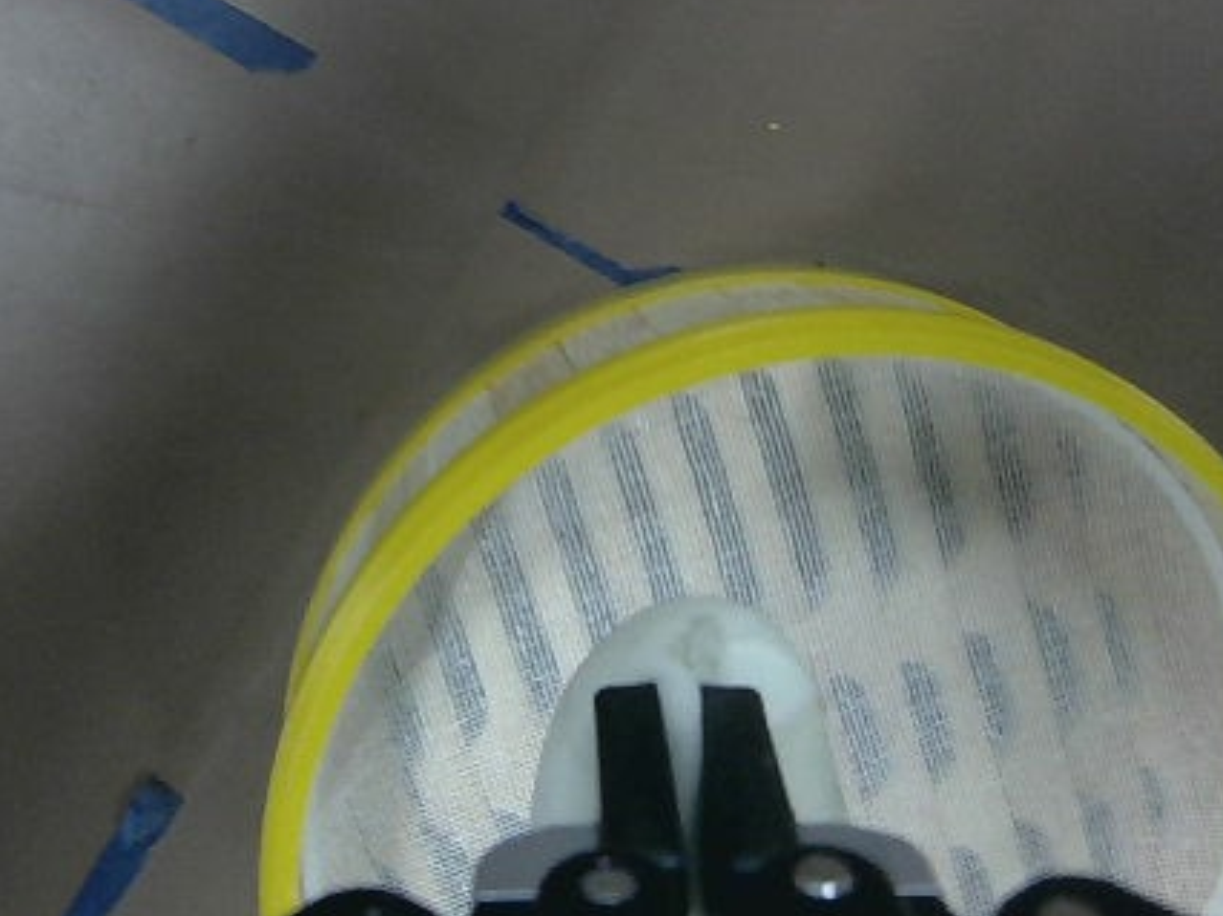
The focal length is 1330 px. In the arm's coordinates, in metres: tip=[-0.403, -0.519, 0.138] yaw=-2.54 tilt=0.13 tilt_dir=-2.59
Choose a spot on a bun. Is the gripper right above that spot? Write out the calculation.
Bun: at (701, 647)
Spot straight below the gripper: (589, 576)
Gap right in the picture ≈ 0.005 m
Gap up in the picture ≈ 0.013 m (measured in the arm's xy plane; from this camera angle, the point appears below the landing spot)
Picture right, in the arm's axes = (cos(yaw), sin(yaw)) = (cos(-2.54), sin(-2.54)) = (-0.824, -0.566)
Picture up, in the arm's axes = (-sin(yaw), cos(yaw)) = (0.566, -0.824)
Move = gap right × picture right + gap up × picture up = 0.005 × (-0.824, -0.566) + 0.013 × (0.566, -0.824) = (0.003, -0.014) m
Target = tip + move = (-0.403, -0.519) + (0.003, -0.014) = (-0.400, -0.533) m
Length of the move = √(0.003² + (-0.014)²) = 0.014 m
Lined up (within 0.02 m)? 0.014 < 0.02, so yes
